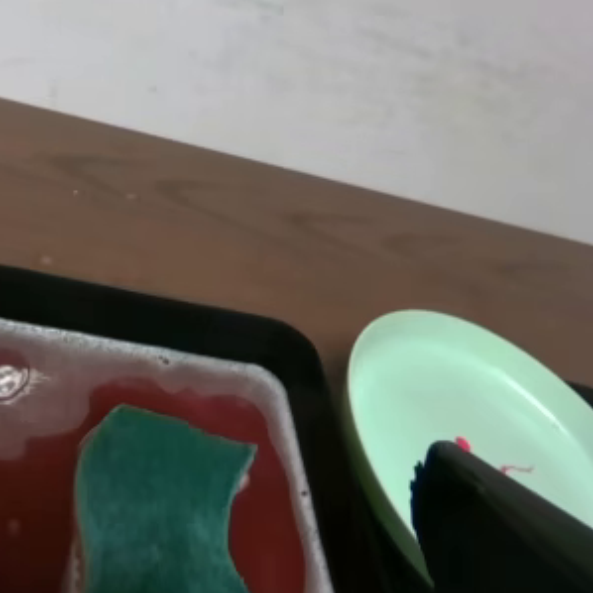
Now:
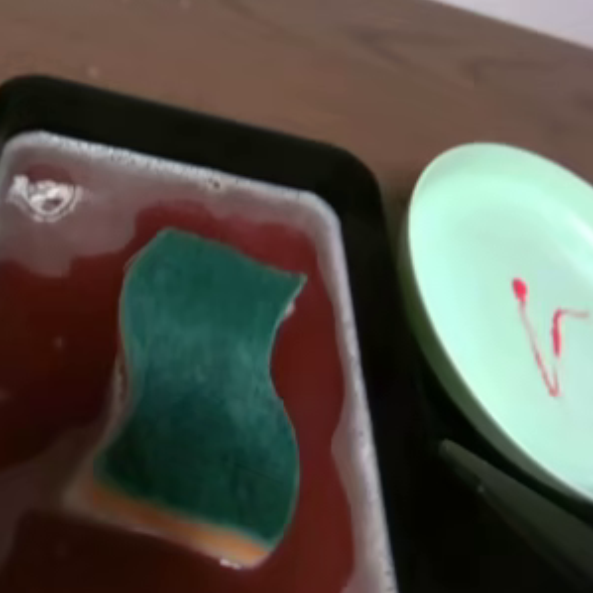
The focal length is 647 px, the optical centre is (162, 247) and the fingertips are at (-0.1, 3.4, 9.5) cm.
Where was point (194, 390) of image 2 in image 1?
[152, 571]
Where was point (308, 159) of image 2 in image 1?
[251, 333]
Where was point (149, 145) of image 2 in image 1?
[100, 327]
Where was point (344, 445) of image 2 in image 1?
out of view
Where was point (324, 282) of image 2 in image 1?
[275, 451]
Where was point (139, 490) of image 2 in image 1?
out of view
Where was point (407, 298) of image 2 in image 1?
[354, 458]
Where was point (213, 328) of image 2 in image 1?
[168, 503]
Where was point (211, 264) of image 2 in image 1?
[164, 439]
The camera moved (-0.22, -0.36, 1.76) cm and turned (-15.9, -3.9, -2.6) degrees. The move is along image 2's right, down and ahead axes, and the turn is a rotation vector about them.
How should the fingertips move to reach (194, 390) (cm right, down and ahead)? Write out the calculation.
Match in image 1: (152, 571)
Lens distortion: small
Corrected for the turn = (152, 571) rotated by (15.9, 3.9, 2.6) degrees = (186, 370)
Disparity in y = 370 - 390 = -20 px
Pixels from centre = 370 - 247 = 123 px
Depth = (focal length * move down - pixels from centre * move ahead) / disparity = (647 * (-0.36) - 123 * 1.76) / (-20) = (-232.92 - 216.48) / (-20) = -449.4 / (-20) = 22.5 cm
Right of the camera = (x - centre x) * depth / focal length = (194 - 162) * 22.5 / 647 = 1.1 cm
Down from the camera = (y - centre y) * depth / focal length = (390 - 247) * 22.5 / 647 = 5.0 cm
From the fingertips = (right, down, depth) - fingertips = (1.1, 5.0, 22.5) - (-0.1, 3.4, 9.5) = (1.2, 1.6, 13.0) cm
Would closing now pinch that exact spot? no
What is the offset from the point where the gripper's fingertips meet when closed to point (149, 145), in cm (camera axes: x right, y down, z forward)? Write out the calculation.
Match in image 1: (100, 327)
Lens distortion: small
Corrected for the turn = (100, 327) rotated by (15.9, 3.9, 2.6) degrees = (145, 144)
Disparity in x = 145 - 149 = -4 px, too small to triangulate
Depth: about 32.3 cm
Right of the camera = (x - centre x) * depth / focal length = (149 - 162) * 32.3 / 647 = -0.6 cm
Down from the camera = (y - centre y) * depth / focal length = (145 - 247) * 32.3 / 647 = -5.1 cm
From the fingertips = (right, down, depth) - fingertips = (-0.6, -5.1, 32.3) - (-0.1, 3.4, 9.5) = (-0.5, -8.5, 22.8) cm
Would closing now pinch that exact spot? no
